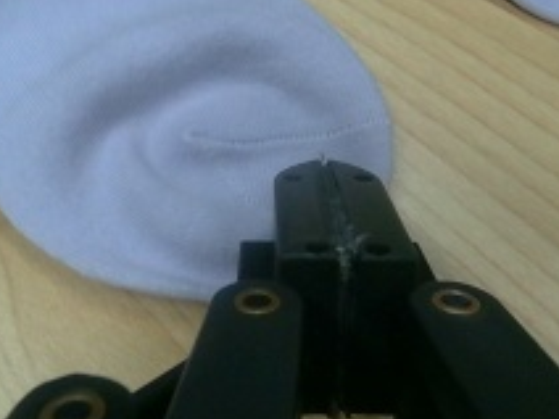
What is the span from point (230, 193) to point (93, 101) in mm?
31

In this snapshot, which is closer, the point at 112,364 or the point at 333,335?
the point at 333,335

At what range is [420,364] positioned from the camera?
6.7 cm

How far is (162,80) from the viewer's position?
10.7cm

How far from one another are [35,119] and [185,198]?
32mm

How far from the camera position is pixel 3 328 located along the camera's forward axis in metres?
0.109

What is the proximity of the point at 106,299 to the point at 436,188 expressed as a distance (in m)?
0.069

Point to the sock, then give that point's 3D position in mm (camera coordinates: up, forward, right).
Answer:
(104, 40), at (34, 112, -35)

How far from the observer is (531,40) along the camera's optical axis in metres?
0.134

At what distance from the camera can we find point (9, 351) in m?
0.107

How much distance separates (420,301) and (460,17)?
0.091 meters

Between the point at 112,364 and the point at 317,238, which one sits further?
the point at 112,364

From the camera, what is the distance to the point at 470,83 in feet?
0.424

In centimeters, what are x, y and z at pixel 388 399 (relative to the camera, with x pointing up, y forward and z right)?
(-2.5, 7.7, 1.4)

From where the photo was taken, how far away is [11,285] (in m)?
0.112

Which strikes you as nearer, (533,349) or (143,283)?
(533,349)

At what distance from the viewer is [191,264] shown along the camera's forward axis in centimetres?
9.3

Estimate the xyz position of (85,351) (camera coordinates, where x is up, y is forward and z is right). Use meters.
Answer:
(-0.026, 0.107, -0.036)
